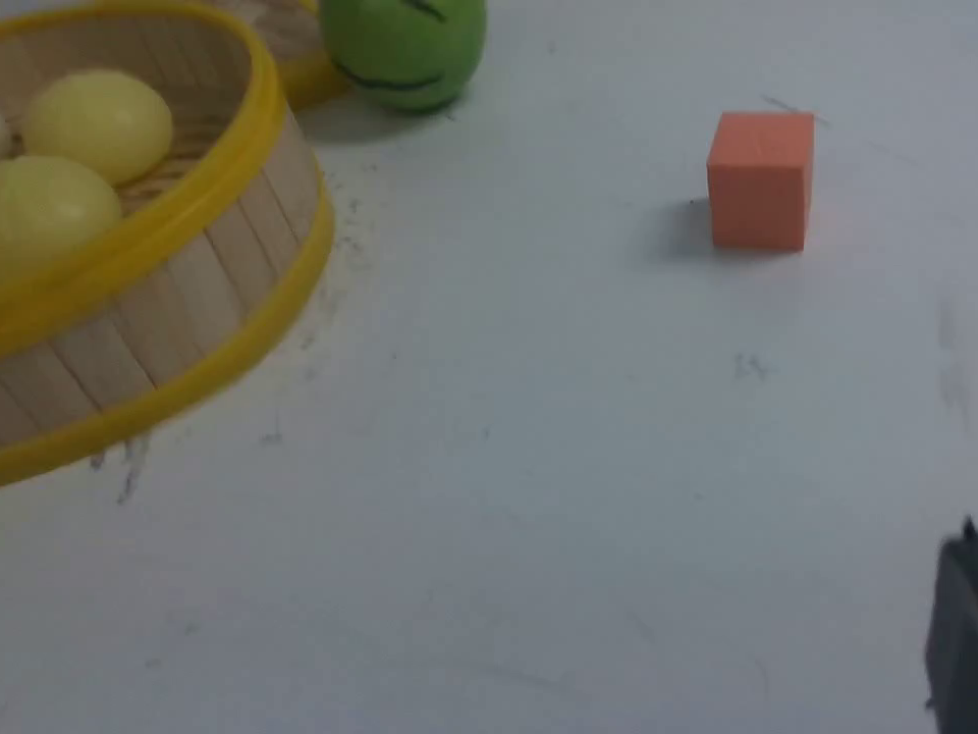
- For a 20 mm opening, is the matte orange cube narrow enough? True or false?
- false
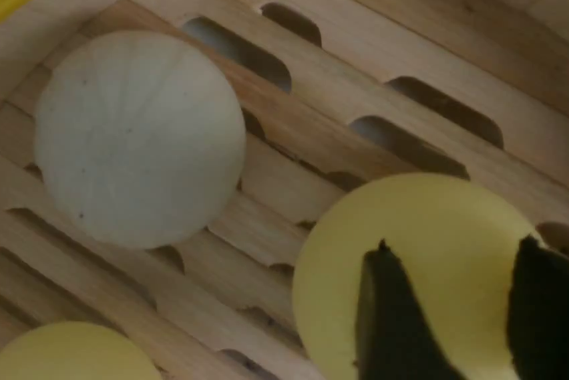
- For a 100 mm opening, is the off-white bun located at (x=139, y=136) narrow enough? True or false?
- true
